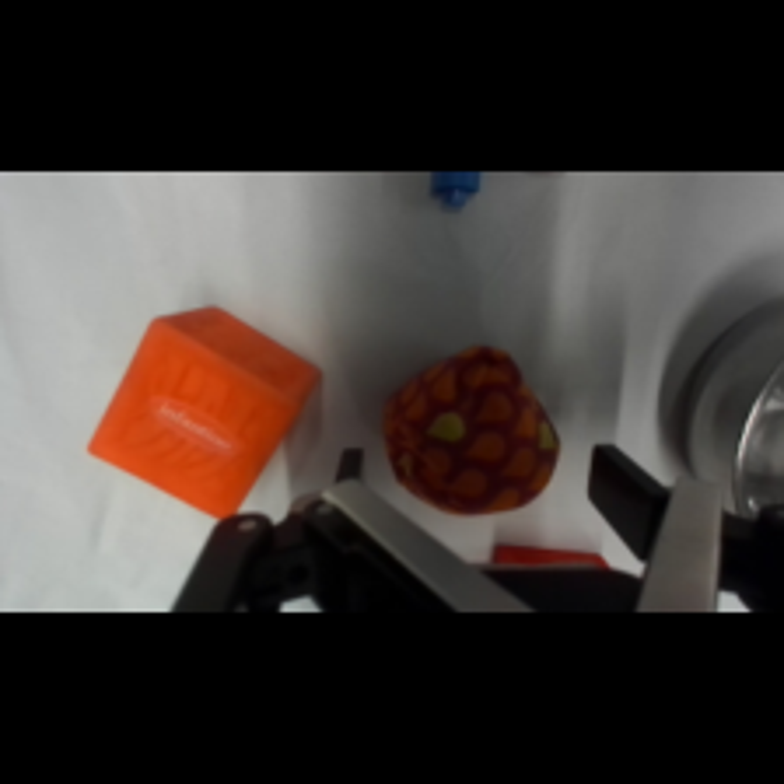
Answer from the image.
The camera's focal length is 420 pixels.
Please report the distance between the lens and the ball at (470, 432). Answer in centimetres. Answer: 15.1 cm
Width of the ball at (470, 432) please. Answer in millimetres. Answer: 62 mm
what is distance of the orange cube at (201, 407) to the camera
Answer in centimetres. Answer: 14.3 cm
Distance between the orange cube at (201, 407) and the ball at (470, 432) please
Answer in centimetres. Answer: 9.3 cm
